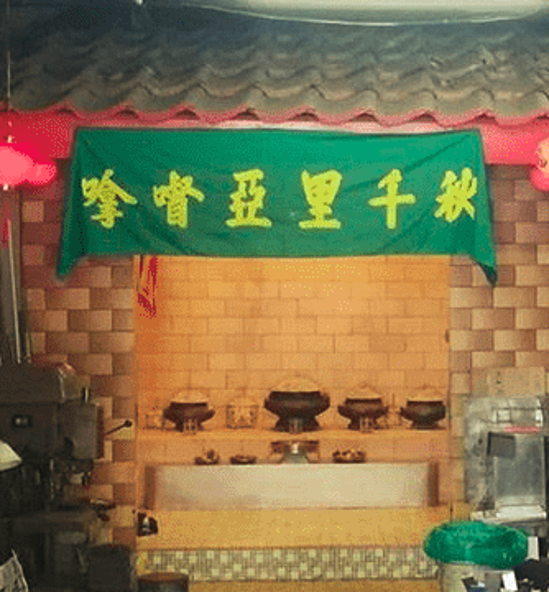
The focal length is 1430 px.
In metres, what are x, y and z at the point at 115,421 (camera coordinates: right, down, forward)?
(-1.19, 0.94, 10.78)

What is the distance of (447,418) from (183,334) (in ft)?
10.00

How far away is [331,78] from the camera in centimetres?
1007

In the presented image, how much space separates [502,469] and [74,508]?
3.07m

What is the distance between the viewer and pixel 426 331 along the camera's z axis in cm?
1321

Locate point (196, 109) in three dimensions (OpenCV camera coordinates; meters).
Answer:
(-0.52, -1.25, 9.55)

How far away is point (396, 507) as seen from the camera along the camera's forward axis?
11.7 metres

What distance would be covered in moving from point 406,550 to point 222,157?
3.69 m

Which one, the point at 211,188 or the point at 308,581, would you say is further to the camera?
the point at 308,581

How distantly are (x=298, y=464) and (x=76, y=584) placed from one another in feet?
8.29

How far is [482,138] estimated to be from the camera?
956cm

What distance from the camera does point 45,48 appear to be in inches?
416

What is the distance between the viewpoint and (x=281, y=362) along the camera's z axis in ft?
43.5

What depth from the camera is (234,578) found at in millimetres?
11440

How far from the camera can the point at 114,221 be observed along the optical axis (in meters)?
9.65

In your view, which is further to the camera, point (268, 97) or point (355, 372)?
point (355, 372)

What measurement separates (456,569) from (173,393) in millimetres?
3747

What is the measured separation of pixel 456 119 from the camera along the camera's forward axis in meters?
9.50

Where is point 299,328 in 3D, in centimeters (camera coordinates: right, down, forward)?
(24, 30, 1323)

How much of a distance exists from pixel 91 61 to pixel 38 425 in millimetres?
2624
